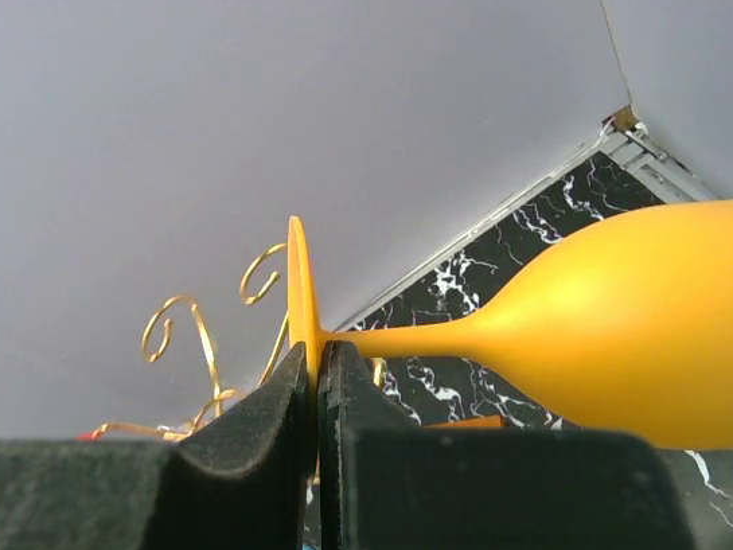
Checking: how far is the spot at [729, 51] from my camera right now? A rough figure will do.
The camera is 43 cm from the spot at [729, 51].
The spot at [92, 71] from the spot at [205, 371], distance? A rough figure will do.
About 45 cm.
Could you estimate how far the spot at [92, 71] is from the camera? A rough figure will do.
The spot at [92, 71] sits about 50 cm away.
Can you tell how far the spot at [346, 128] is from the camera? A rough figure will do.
61 cm from the camera.
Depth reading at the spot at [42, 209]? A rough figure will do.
Approximately 57 cm.
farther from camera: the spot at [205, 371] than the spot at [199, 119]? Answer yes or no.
Yes
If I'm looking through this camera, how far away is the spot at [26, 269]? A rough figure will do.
The camera is 61 cm from the spot at [26, 269].
